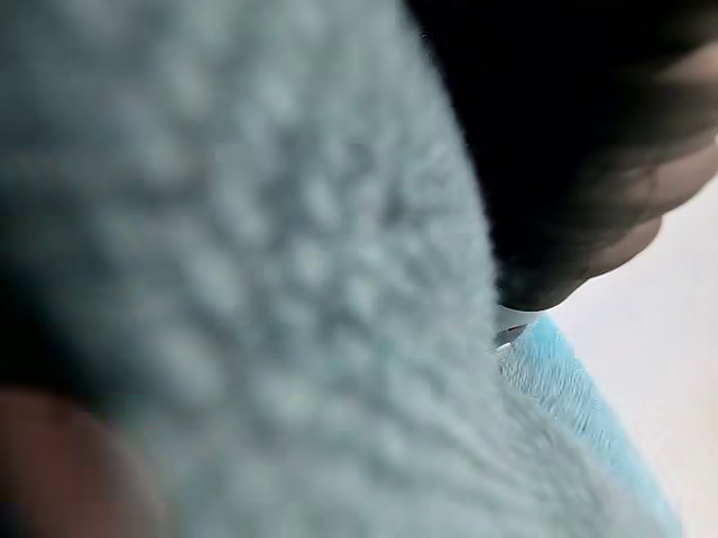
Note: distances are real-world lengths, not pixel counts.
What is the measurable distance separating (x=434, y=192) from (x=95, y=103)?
45 millimetres

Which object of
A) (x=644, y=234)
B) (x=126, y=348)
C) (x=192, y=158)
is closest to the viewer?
(x=126, y=348)

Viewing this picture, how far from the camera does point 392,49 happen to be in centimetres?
4.7

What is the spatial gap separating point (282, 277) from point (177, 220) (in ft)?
0.071

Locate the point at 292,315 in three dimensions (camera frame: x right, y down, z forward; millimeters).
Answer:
(-8, 3, 36)

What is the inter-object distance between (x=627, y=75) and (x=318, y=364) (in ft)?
0.175

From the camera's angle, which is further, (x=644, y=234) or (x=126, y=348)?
(x=644, y=234)

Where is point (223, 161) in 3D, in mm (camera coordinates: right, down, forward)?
(-20, -18, 50)

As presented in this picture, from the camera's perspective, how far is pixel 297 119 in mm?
52

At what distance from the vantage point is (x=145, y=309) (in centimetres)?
2.9

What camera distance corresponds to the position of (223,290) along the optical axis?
0.032 meters

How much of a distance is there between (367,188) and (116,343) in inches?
1.17

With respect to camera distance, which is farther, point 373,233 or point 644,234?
point 644,234

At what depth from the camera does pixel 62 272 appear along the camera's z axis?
0.027 meters

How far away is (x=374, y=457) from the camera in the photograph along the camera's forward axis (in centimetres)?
3.1

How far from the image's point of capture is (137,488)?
0.025 meters

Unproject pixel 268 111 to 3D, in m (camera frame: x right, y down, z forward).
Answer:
(-0.014, -0.025, 0.050)

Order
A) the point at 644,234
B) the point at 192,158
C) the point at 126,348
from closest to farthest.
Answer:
the point at 126,348, the point at 192,158, the point at 644,234

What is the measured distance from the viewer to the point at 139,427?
26 millimetres

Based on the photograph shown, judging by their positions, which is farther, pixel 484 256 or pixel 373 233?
pixel 484 256

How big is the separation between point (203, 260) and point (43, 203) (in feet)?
0.061

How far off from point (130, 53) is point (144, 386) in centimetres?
4.3

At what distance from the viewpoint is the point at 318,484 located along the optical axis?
0.028 metres
